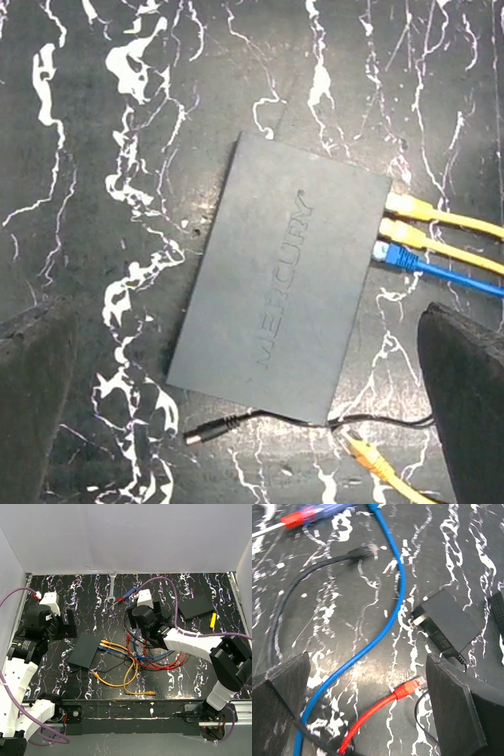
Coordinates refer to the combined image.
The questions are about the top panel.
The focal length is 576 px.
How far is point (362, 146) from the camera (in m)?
0.383
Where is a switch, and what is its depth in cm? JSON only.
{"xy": [274, 278], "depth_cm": 34.5}
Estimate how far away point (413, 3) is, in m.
0.394
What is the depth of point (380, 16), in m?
0.391
